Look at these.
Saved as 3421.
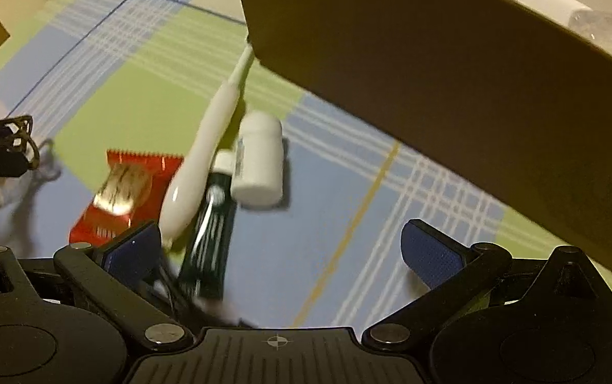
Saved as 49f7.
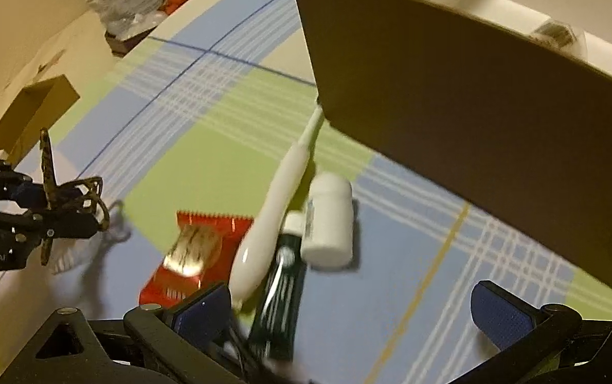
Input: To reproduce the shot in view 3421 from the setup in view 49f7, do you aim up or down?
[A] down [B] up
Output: A
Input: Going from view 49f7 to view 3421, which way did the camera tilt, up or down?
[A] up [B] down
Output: B
